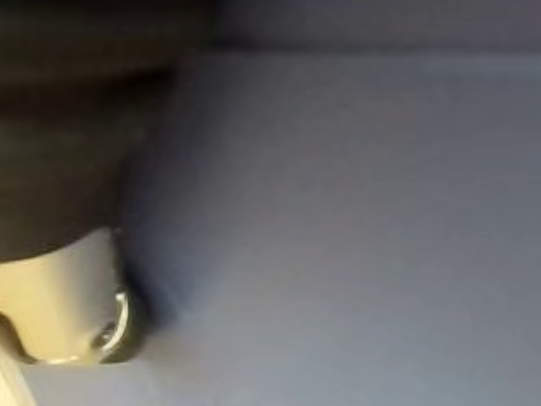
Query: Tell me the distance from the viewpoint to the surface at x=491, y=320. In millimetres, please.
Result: The depth is 101 millimetres.
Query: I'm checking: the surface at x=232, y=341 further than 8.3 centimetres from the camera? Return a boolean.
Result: true
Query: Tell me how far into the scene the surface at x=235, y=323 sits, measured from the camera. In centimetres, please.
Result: 13.9 centimetres.
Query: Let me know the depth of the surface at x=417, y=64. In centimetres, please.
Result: It's about 8.8 centimetres away.
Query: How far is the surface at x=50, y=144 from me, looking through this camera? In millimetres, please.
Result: Its depth is about 69 millimetres.
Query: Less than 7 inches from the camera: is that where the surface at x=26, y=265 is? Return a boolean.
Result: true
